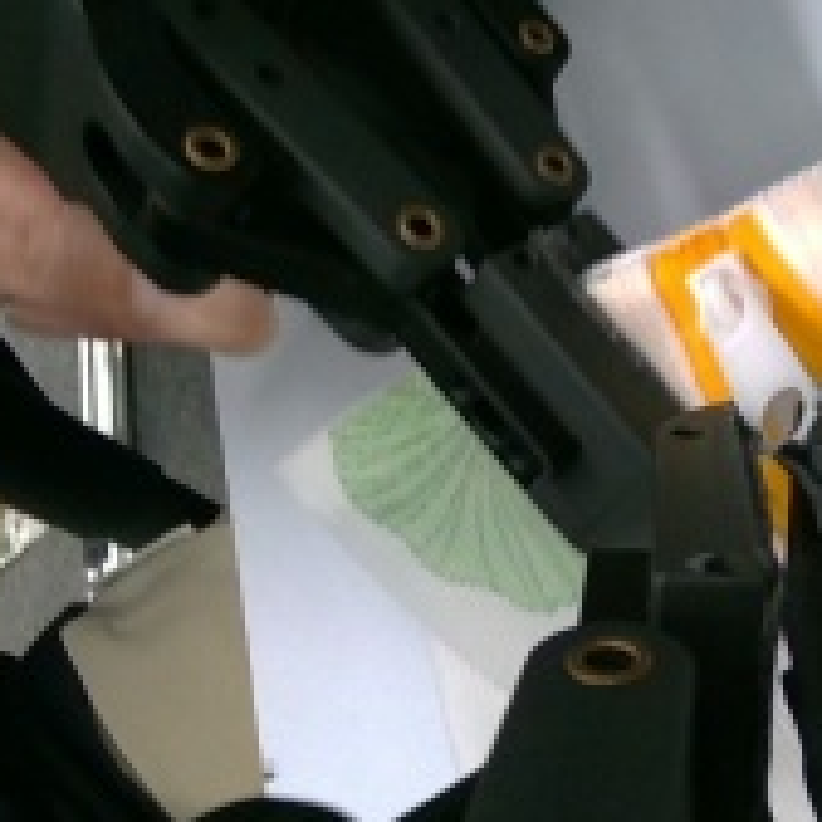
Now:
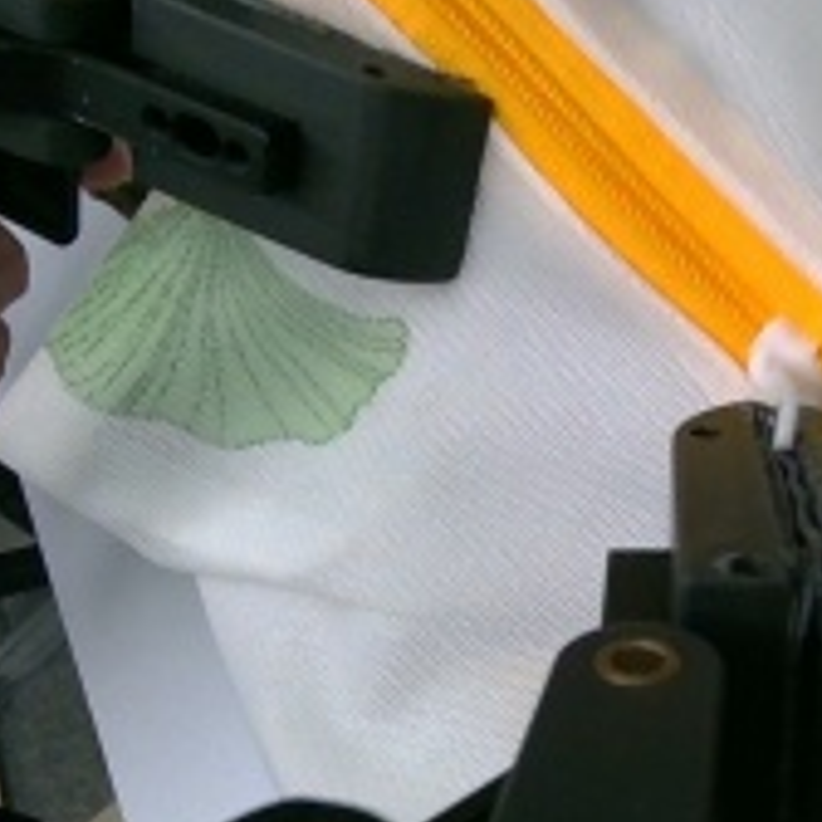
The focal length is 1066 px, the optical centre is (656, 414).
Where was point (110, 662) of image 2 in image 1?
[268, 500]
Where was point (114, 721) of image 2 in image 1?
[265, 559]
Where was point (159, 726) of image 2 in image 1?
[304, 583]
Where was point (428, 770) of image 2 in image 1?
hidden
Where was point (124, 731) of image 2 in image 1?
[273, 572]
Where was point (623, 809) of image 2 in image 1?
on the gripper
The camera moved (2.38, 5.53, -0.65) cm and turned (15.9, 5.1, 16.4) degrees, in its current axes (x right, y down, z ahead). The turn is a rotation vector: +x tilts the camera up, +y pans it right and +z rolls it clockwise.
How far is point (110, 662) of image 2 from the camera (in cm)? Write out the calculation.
Same point in image 1: (268, 500)
Lens distortion: small
With the camera's turn undone = (268, 500) rotated by (-15.9, -5.1, -16.4) degrees = (211, 956)
Parallax in y = 956 - 662 = 294 px
Pixels from centre = 956 - 414 = 542 px
Depth = (focal length × move down - pixels from centre × move ahead) / parallax = (1066 × 5.53 - 542 × (-0.65)) / 294 = (5894.98 - (-352.3)) / 294 = 6247.28 / 294 = 21.2 cm
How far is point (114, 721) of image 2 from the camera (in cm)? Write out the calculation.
Same point in image 1: (265, 559)
Lens distortion: small
With the camera's turn undone = (265, 559) rotated by (-15.9, -5.1, -16.4) degrees = (220, 1028)
Parallax in y = 1028 - 721 = 307 px
Pixels from centre = 1028 - 414 = 614 px
Depth = (focal length × move down - pixels from centre × move ahead) / parallax = (1066 × 5.53 - 614 × (-0.65)) / 307 = (5894.98 - (-399.1)) / 307 = 6294.08 / 307 = 20.5 cm
